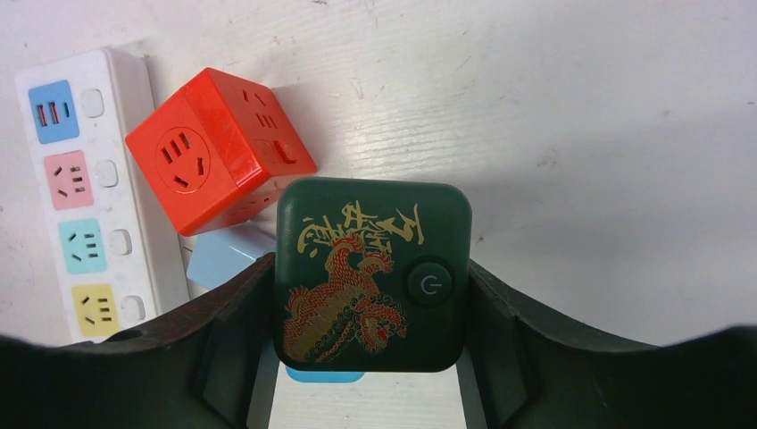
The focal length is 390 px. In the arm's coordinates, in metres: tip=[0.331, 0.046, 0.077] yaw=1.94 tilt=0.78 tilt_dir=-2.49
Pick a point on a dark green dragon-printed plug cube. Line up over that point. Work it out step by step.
Dark green dragon-printed plug cube: pixel (370, 268)
Where the gripper would land: (367, 261)
Gap right in the picture ≈ 0.012 m
Gap up in the picture ≈ 0.008 m
Picture right, in the arm's axes = (cos(yaw), sin(yaw)) = (cos(1.94), sin(1.94)) = (-0.361, 0.933)
Picture up, in the arm's axes = (-sin(yaw), cos(yaw)) = (-0.933, -0.361)
Move = gap right × picture right + gap up × picture up = 0.012 × (-0.361, 0.933) + 0.008 × (-0.933, -0.361) = (-0.012, 0.008) m
New position = tip + move = (0.331, 0.046) + (-0.012, 0.008) = (0.319, 0.054) m
Distance to move = √((-0.012)² + 0.008²) = 0.014 m
Lined up already (within 0.02 m)? 0.014 < 0.02, so yes
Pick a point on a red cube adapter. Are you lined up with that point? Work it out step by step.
Red cube adapter: pixel (219, 147)
Where the gripper would land: (367, 261)
Gap right in the picture ≈ -0.074 m
Gap up in the picture ≈ 0.045 m
Picture right, in the arm's axes = (cos(yaw), sin(yaw)) = (cos(1.94), sin(1.94)) = (-0.361, 0.933)
Picture up, in the arm's axes = (-sin(yaw), cos(yaw)) = (-0.933, -0.361)
Move = gap right × picture right + gap up × picture up = -0.074 × (-0.361, 0.933) + 0.045 × (-0.933, -0.361) = (-0.015, -0.085) m
New position = tip + move = (0.331, 0.046) + (-0.015, -0.085) = (0.316, -0.039) m
Distance to move = √((-0.015)² + (-0.085)²) = 0.086 m
Lined up (within 0.02 m)? 0.086 ≥ 0.02, so no
